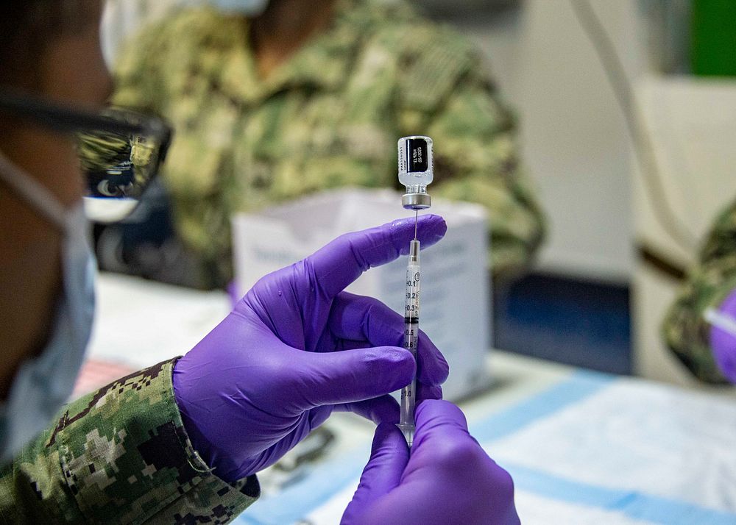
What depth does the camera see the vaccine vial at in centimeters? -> Roughly 54.7 cm.
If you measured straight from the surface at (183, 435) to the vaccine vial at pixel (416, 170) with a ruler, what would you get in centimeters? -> Straight line: 17.0 cm.
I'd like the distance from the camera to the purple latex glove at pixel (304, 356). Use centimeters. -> Around 53.4 cm.
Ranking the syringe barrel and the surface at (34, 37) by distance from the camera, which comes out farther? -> Probably the syringe barrel.
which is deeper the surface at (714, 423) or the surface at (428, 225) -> The more distant is the surface at (714, 423).
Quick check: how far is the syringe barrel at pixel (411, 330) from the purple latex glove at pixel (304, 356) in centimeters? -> 6.6 cm or so.
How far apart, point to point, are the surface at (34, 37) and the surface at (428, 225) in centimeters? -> ~21.3 cm
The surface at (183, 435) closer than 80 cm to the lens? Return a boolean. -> True
